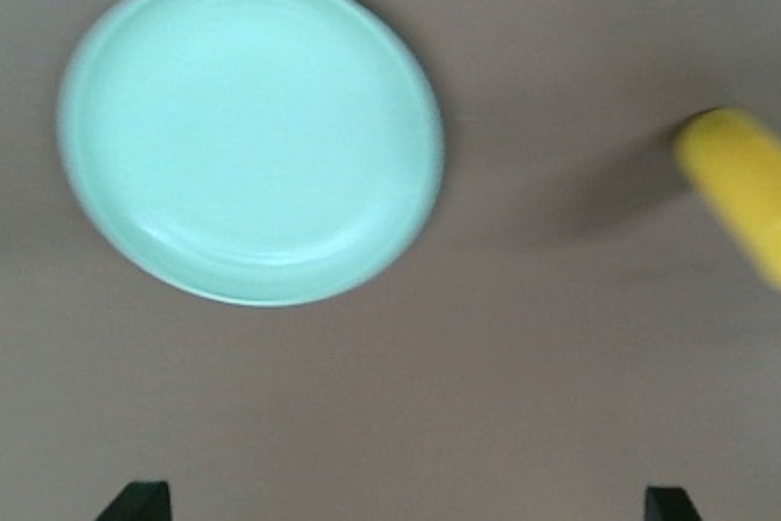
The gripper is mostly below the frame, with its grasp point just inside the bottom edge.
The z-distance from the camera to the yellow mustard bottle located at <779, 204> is 379 mm.
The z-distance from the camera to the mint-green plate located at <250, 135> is 457 mm.
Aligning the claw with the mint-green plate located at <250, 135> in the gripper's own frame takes 112 mm to the left and 68 mm up.
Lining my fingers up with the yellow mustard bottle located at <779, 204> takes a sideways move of 159 mm to the right.
